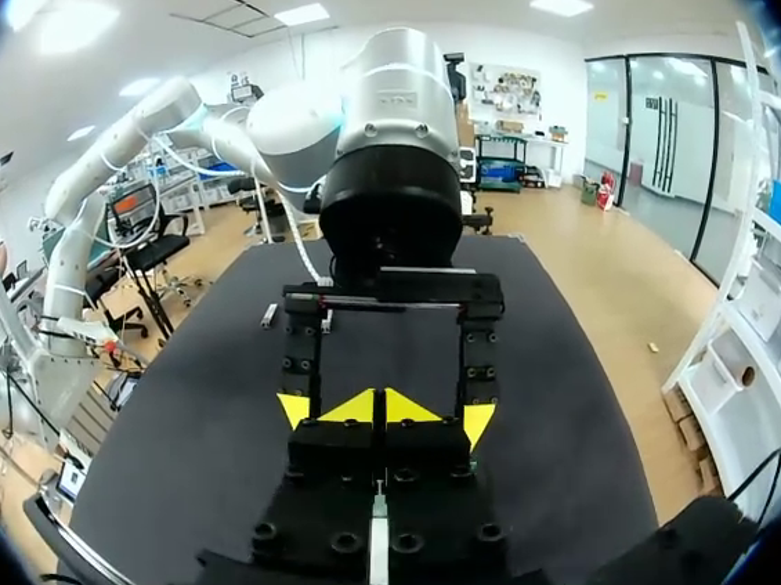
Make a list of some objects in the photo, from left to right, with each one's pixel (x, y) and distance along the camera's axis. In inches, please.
1. black office chair: [250, 203]; 81.5 in
2. pegboard with tools: [498, 91]; 120.2 in

